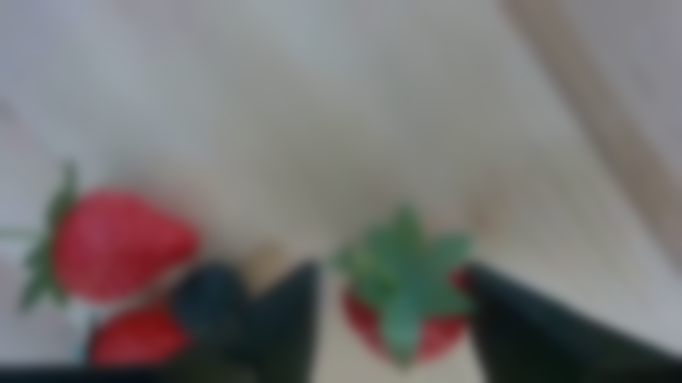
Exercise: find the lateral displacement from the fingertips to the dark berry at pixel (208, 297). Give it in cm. 5.6 left
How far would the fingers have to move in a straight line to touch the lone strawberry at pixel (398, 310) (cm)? 1.5
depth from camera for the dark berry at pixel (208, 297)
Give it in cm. 11.5
